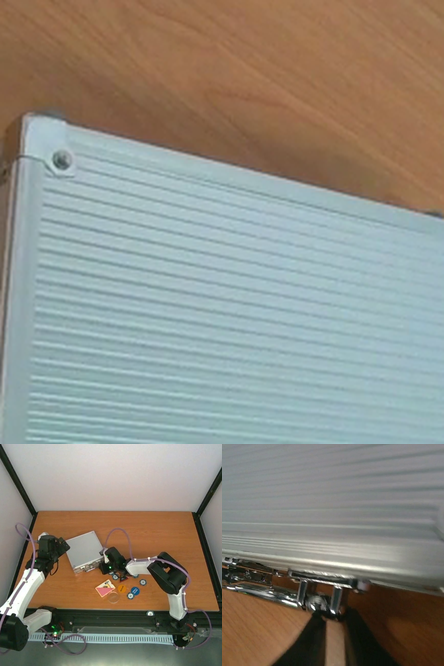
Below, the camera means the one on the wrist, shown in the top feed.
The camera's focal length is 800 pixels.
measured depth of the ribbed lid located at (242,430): 25.3 centimeters
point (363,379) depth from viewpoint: 28.8 centimeters
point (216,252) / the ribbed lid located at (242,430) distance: 5.7 centimeters
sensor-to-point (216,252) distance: 26.9 centimeters
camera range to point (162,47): 37.0 centimeters
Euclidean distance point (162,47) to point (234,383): 17.6 centimeters
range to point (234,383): 25.7 centimeters
